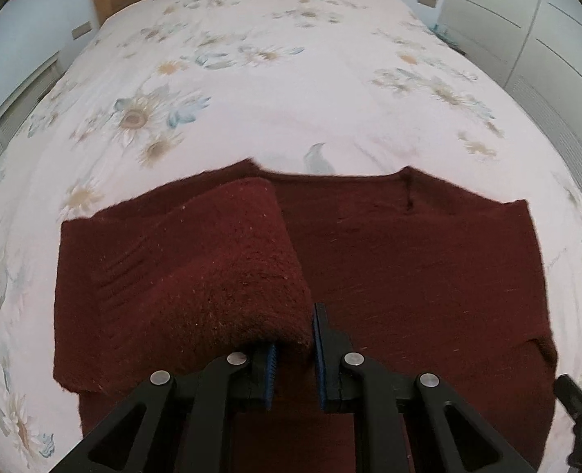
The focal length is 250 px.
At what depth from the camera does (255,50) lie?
428mm

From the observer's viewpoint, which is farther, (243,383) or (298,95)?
(298,95)

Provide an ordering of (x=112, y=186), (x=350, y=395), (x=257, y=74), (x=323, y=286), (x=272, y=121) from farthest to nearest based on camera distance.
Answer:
(x=257, y=74), (x=272, y=121), (x=112, y=186), (x=323, y=286), (x=350, y=395)

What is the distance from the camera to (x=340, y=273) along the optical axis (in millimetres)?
192

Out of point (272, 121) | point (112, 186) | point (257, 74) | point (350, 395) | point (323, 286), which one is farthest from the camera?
point (257, 74)

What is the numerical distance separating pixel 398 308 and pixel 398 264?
37 mm

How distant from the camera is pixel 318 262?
19.6 cm

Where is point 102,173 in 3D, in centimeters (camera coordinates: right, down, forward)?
(-23.9, -8.1, 24.7)

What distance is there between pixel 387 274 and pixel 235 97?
0.310 metres

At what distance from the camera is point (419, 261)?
7.68 inches

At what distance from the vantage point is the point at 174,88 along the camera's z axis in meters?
0.346

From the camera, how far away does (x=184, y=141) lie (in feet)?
0.888

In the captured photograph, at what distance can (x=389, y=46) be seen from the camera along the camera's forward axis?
1.647 ft

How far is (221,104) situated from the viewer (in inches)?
12.18

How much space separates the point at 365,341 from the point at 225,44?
0.650 metres

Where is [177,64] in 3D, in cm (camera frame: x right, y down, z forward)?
(-24.3, -37.0, 40.7)

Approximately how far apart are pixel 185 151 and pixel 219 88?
157mm

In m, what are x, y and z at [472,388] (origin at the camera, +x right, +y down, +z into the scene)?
(0.157, 0.131, 0.146)

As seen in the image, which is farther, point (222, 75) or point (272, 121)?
point (222, 75)

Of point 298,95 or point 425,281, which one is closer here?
point 425,281

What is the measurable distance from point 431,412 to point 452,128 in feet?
1.343

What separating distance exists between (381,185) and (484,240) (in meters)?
0.125

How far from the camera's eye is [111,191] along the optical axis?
0.233 m
